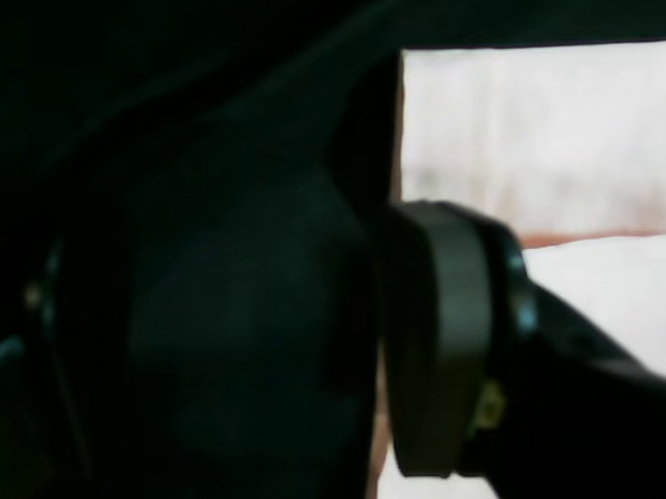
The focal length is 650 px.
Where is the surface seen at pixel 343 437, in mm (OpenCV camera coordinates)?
(3, 61, 209)

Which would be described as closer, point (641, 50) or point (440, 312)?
point (440, 312)

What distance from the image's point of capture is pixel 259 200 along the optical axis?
0.209 meters

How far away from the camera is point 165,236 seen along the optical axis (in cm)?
21.5

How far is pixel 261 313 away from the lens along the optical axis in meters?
0.211

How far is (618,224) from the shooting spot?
19.0cm

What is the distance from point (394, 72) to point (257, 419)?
11.9 cm

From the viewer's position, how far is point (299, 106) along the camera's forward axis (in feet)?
0.674

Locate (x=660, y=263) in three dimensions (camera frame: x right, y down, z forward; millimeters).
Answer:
(90, 4, 189)

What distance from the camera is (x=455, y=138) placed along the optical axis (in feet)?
0.635

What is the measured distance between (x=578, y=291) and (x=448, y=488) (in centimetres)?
7.1

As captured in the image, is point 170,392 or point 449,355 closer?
point 449,355

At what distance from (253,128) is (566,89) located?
0.093m

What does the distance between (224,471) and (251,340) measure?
48 millimetres

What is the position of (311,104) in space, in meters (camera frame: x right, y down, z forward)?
(-0.007, -0.045, 0.205)

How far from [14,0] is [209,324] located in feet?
0.414

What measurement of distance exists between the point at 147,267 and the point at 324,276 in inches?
2.43

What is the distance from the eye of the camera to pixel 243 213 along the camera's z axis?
21.0cm

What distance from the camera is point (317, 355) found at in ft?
0.685

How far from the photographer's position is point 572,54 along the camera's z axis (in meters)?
0.190
